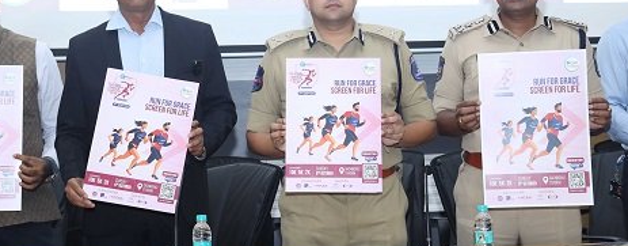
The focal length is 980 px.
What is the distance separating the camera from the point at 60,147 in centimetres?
353

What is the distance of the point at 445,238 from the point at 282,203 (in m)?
1.39

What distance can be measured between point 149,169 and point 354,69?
75 centimetres

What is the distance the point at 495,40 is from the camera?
12.4ft

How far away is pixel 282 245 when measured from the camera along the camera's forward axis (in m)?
3.69

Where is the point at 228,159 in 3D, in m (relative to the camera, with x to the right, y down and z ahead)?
(-0.40, 0.17, 4.58)

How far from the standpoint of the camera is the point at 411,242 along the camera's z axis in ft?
14.0

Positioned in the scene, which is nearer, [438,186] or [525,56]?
[525,56]

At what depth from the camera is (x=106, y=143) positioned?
3133 millimetres

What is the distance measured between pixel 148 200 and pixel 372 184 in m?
0.74

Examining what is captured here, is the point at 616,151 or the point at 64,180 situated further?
the point at 616,151

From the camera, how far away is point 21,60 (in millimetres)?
3633

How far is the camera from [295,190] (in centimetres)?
327

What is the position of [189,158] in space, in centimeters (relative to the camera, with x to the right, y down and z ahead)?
(-46, 13, 358)

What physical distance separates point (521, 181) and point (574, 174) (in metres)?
0.17

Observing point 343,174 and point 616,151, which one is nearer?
point 343,174

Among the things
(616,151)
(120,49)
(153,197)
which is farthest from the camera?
(616,151)

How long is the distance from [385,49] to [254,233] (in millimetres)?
928

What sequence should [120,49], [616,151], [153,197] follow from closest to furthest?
[153,197] < [120,49] < [616,151]

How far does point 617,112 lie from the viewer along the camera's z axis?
3696mm

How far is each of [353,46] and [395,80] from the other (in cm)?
21

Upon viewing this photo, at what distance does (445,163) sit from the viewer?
436 cm

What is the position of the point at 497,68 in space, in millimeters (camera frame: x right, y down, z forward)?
(594, -176, 3206)
